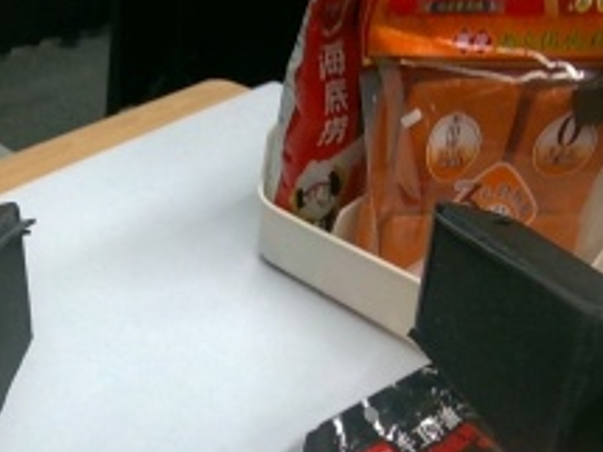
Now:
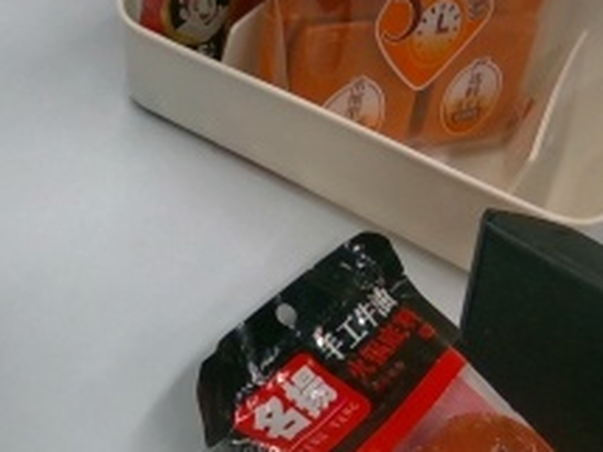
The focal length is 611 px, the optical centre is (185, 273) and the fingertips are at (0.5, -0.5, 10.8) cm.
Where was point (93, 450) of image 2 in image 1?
out of view
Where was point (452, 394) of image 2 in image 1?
out of view
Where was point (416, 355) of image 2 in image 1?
out of view
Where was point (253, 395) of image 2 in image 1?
out of view
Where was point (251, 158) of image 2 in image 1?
[349, 305]
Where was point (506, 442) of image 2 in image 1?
out of view
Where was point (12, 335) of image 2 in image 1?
[166, 407]
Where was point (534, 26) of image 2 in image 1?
[577, 224]
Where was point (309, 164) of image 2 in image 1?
[394, 312]
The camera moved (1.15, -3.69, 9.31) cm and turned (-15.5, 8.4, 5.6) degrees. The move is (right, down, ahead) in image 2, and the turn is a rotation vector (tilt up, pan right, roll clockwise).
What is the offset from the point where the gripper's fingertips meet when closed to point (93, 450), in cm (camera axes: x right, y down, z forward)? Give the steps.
Match in image 1: out of view, so can't triangulate
Depth ~ 20.3 cm
Right of the camera = (x - centre x) * depth / focal length = (93 - 185) * 20.3 / 611 = -3.1 cm
Down from the camera = (y - centre y) * depth / focal length = (450 - 273) * 20.3 / 611 = 5.9 cm
Offset = (right, down, depth) - fingertips = (-3.1, 5.9, 20.3) - (0.5, -0.5, 10.8) = (-3.6, 6.4, 9.5) cm
Is that point where the fingertips would close? no
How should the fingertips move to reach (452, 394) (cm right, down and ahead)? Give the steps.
Match in image 1: out of view, so can't triangulate
Depth ~ 21.6 cm
Right of the camera = (x - centre x) * depth / focal length = (452 - 185) * 21.6 / 611 = 9.4 cm
Down from the camera = (y - centre y) * depth / focal length = (394 - 273) * 21.6 / 611 = 4.3 cm
Offset = (right, down, depth) - fingertips = (9.4, 4.3, 21.6) - (0.5, -0.5, 10.8) = (8.9, 4.8, 10.8) cm
Is that point where the fingertips would close? no
